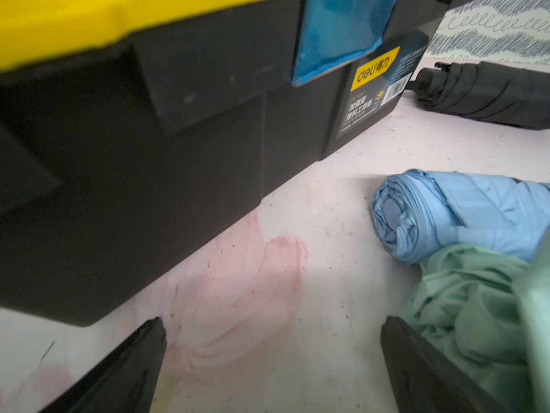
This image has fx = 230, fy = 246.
end effector to the toolbox at x=127, y=161 axial (millimetres): 9
L/R of the toolbox at x=127, y=161 w.r.t. gripper: left
the crumpled mint-green umbrella at x=476, y=304 left or right of hand: right
Wrist image vertical direction from the gripper axis for the toolbox at x=127, y=161: up
